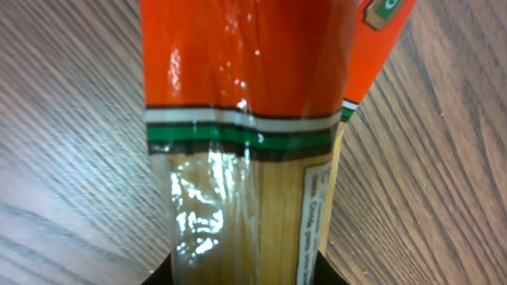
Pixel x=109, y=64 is 0 inches above the tabletop.
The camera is 4 inches above the tabletop.
